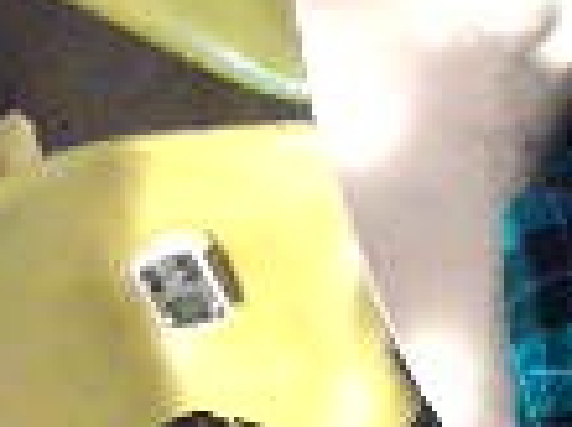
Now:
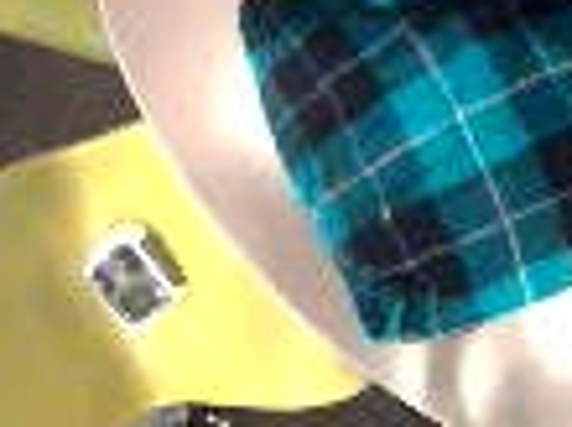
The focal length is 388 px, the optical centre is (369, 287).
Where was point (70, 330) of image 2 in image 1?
[107, 327]
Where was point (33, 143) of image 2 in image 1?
[81, 106]
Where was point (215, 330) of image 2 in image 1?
[264, 352]
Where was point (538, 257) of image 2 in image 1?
out of view
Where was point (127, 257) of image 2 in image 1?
[186, 265]
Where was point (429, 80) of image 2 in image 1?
out of view
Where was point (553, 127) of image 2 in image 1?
out of view
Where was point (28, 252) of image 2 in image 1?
[78, 242]
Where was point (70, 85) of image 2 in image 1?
[129, 53]
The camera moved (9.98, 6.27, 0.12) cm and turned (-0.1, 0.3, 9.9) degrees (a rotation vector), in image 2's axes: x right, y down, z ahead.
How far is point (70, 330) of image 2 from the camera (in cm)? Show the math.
Same point in image 1: (107, 327)
Lens distortion: too large to triangulate
Estimated depth ≈ 56.3 cm
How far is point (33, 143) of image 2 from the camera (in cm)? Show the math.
Same point in image 1: (81, 106)
Lens distortion: too large to triangulate
Estimated depth ≈ 106.3 cm
